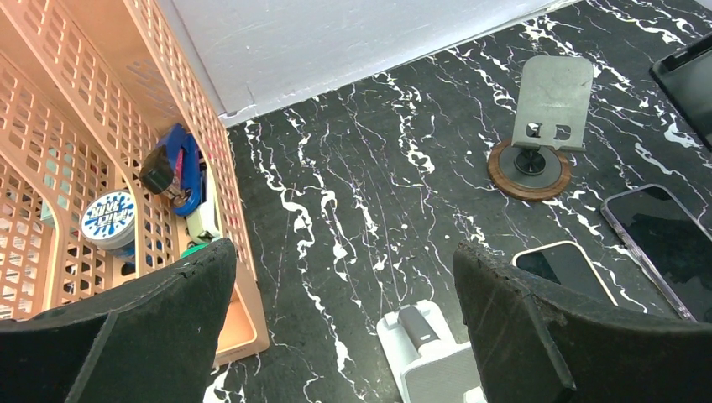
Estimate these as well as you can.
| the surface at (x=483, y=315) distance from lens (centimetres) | 12 |
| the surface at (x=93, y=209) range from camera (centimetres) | 38 |
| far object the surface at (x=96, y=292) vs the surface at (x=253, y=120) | surface at (x=253, y=120) |
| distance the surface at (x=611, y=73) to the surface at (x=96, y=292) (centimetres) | 72 |
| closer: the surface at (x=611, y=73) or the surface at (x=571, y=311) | surface at (x=571, y=311) |
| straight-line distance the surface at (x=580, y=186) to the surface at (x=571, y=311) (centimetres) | 42 |
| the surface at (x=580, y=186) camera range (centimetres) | 42 |
